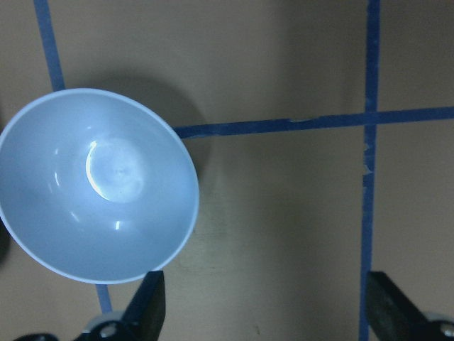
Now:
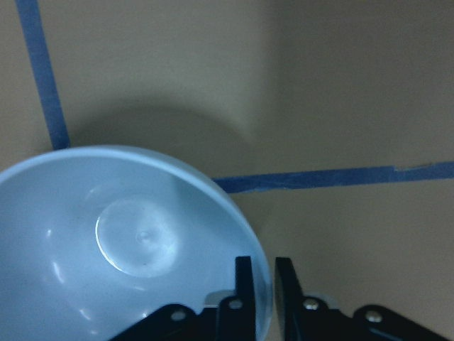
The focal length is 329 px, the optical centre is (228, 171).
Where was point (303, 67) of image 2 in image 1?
[224, 51]
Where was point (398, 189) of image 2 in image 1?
[295, 135]
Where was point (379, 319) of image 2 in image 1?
on the gripper
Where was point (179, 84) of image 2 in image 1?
[143, 62]
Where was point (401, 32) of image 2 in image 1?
[285, 28]
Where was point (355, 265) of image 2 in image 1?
[271, 193]
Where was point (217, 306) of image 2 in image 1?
on the gripper
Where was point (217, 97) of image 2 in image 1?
[168, 70]
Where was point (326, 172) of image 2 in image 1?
[245, 123]
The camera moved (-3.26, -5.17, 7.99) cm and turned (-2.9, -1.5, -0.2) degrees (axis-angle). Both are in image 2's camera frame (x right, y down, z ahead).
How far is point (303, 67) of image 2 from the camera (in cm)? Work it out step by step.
In image 1: (224, 51)
Lens distortion: small
Without the rotation = (224, 51) rotated by (2.9, 1.5, 0.2) degrees = (233, 32)
Disparity in x = 233 - 303 = -70 px
Pixels from centre = 233 - 228 = 5 px
Depth = (focal length * move right - pixels from centre * move ahead) / disparity = (329 * (-3.26) - 5 * 7.99) / (-70) = (-1072.54 - 39.95) / (-70) = -1112.49 / (-70) = 15.9 cm
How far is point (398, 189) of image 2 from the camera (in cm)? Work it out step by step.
In image 1: (295, 135)
Lens distortion: small
Without the rotation = (295, 135) rotated by (2.9, 1.5, 0.2) degrees = (305, 118)
Disparity in x = 305 - 398 = -93 px
Pixels from centre = 305 - 228 = 77 px
Depth = (focal length * move right - pixels from centre * move ahead) / disparity = (329 * (-3.26) - 77 * 7.99) / (-93) = (-1072.54 - 615.23) / (-93) = -1687.77 / (-93) = 18.1 cm
